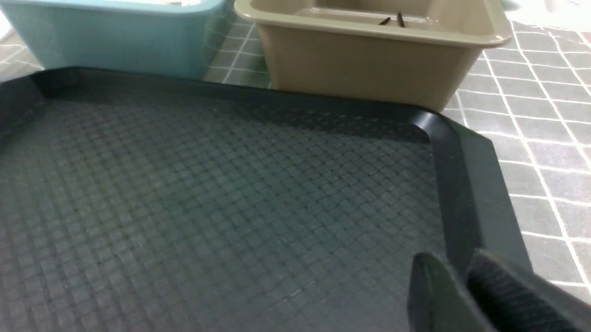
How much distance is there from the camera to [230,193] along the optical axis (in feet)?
1.005

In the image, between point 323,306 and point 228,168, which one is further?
point 228,168

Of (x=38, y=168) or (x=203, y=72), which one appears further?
(x=203, y=72)

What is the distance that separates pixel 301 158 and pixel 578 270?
0.675 ft

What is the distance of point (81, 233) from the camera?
10.85 inches

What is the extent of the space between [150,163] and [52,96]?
0.149 metres

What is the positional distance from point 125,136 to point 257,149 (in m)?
0.112

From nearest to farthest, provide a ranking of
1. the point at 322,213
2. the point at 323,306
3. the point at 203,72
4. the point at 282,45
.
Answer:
the point at 323,306 < the point at 322,213 < the point at 282,45 < the point at 203,72

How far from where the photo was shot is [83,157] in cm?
33.1

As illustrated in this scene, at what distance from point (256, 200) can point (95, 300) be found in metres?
0.117

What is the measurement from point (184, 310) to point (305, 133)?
0.183 meters

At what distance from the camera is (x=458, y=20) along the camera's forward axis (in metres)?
0.456

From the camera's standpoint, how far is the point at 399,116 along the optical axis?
380 mm

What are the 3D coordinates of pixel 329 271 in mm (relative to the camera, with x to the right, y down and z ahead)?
(16, 61, 258)

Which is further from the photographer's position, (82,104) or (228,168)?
(82,104)

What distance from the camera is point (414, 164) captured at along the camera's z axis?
13.27 inches

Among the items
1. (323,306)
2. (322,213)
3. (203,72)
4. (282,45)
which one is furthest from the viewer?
(203,72)

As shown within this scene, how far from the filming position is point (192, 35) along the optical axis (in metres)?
0.370

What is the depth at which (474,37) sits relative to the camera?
1.066 ft

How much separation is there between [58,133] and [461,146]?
1.082 ft

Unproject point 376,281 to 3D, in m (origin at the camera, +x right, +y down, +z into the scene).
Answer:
(0.044, 0.065, 0.254)

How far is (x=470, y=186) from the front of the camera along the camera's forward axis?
292 millimetres

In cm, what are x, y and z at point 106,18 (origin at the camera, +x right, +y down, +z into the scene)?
(-16.5, -13.1, 35.3)
